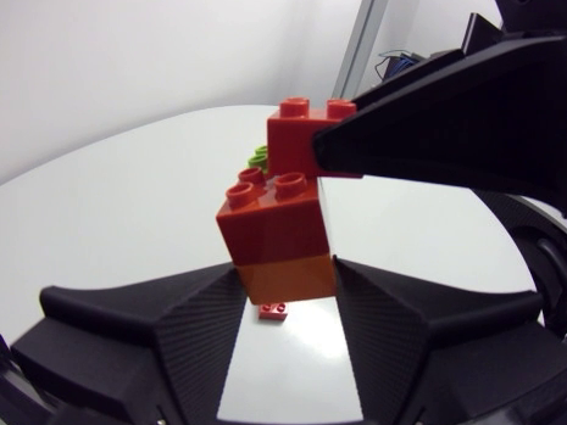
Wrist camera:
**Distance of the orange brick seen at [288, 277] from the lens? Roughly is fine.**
approximately 10cm

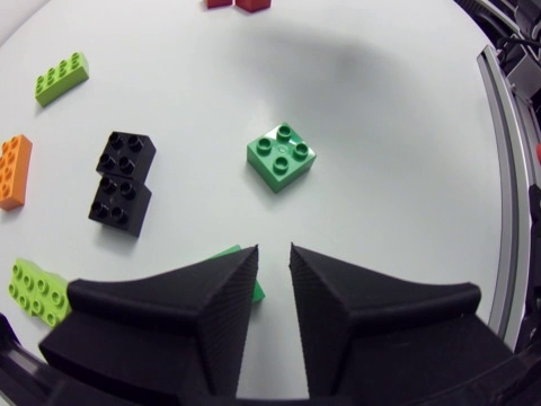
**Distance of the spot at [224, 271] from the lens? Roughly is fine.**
approximately 7cm

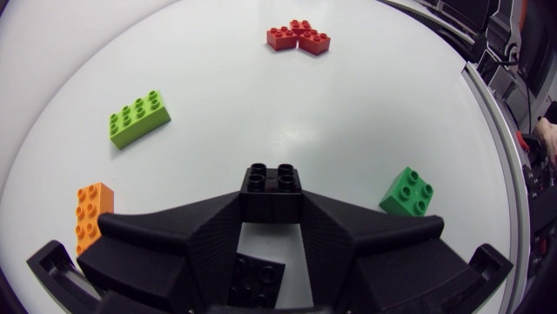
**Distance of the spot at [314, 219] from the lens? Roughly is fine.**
approximately 7cm

